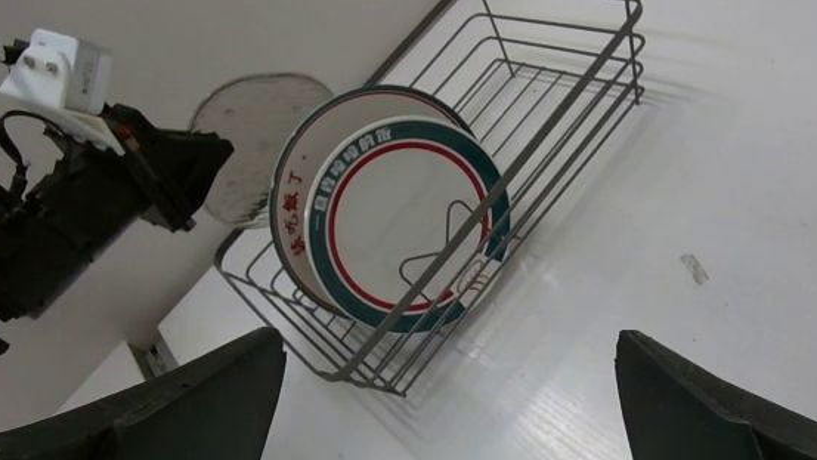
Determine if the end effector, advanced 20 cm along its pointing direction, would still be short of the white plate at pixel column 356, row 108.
Yep

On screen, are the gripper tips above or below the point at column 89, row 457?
Above

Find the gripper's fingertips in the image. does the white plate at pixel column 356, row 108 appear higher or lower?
Higher

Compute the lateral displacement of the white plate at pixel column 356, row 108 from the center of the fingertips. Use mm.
84 mm to the left

